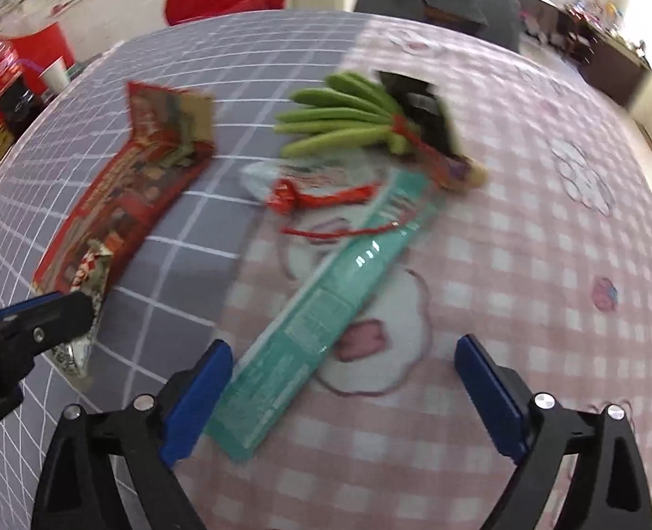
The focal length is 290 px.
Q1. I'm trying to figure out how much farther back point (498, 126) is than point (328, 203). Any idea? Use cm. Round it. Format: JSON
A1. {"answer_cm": 3}

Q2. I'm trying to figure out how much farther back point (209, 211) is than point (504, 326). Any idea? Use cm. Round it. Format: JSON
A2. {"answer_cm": 4}

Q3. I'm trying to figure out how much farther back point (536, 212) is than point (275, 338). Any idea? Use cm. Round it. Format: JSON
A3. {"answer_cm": 2}

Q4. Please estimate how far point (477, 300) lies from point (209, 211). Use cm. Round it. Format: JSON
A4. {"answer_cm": 14}

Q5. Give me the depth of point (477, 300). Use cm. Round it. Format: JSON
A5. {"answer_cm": 12}

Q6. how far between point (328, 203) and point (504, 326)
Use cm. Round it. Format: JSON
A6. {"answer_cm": 10}

